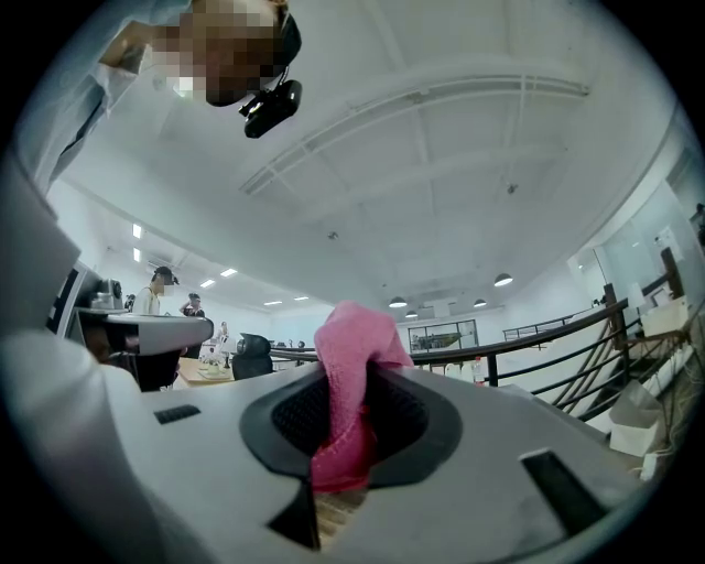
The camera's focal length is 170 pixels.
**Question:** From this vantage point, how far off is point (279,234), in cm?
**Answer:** 310.8 cm.

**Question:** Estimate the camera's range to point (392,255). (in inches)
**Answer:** 182.8 in.

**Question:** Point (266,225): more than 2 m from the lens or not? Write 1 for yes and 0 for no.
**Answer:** 1

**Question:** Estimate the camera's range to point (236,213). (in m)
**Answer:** 2.392 m.

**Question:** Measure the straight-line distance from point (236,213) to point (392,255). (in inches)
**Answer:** 151.6 in.

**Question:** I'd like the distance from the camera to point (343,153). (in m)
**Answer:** 2.079 m.

